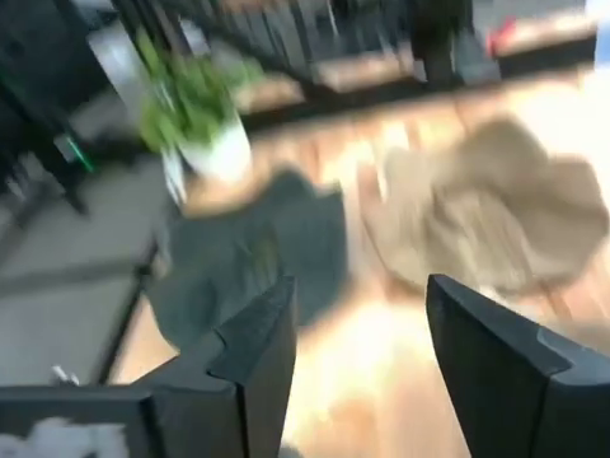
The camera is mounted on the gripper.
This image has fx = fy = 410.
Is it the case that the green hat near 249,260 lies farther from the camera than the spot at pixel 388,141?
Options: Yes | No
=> No
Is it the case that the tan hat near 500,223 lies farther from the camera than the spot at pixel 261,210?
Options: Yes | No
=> No
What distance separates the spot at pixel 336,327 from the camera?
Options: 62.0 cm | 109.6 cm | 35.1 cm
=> 35.1 cm
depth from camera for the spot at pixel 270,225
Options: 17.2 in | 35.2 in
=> 17.2 in
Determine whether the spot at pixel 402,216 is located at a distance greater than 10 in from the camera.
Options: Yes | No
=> Yes
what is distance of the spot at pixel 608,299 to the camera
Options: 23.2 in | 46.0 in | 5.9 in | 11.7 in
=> 11.7 in
